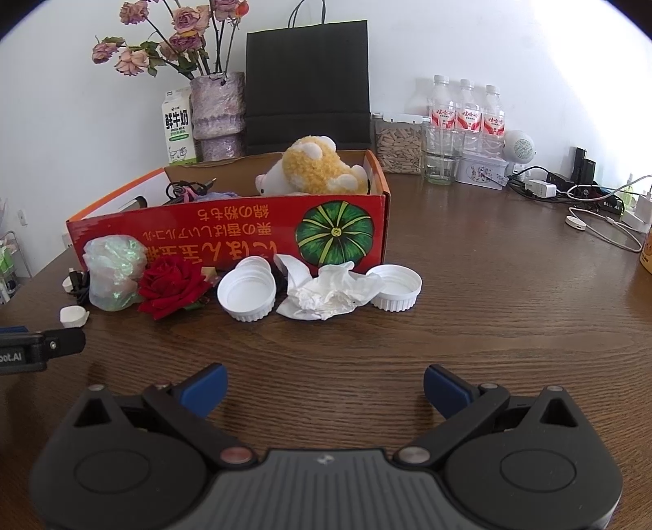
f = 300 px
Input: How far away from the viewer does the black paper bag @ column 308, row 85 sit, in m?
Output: 0.491
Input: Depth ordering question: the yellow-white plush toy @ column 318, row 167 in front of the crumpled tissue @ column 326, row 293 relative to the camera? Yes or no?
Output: no
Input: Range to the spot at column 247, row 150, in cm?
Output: 57.6
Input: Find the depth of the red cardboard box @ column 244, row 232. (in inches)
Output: 9.0
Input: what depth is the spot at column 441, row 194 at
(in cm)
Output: 45.7
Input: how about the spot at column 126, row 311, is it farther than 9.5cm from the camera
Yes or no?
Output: yes
